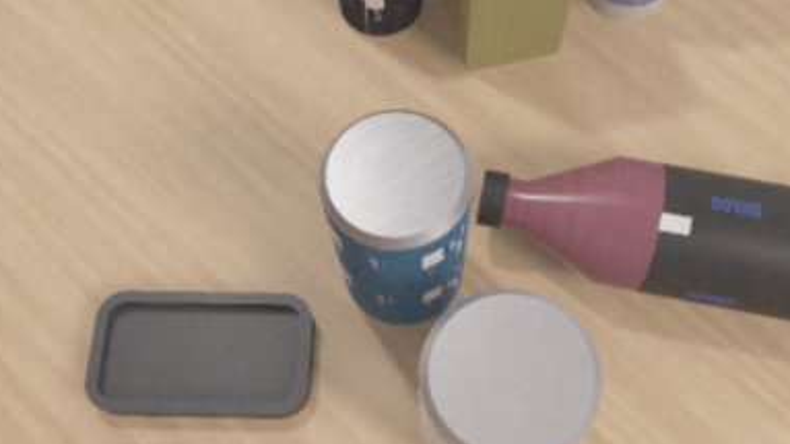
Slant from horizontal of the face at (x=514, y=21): 90 deg
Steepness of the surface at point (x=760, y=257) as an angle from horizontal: 32 deg
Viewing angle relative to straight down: 23 deg
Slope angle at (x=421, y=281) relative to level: 90 deg
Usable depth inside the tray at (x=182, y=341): 0.3 in
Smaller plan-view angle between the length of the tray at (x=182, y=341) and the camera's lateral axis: 2 deg
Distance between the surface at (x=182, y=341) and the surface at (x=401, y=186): 6.7 in
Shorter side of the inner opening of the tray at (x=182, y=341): 2.1 in
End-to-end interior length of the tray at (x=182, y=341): 4.1 in
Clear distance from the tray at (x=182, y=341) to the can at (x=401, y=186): 0.9 in
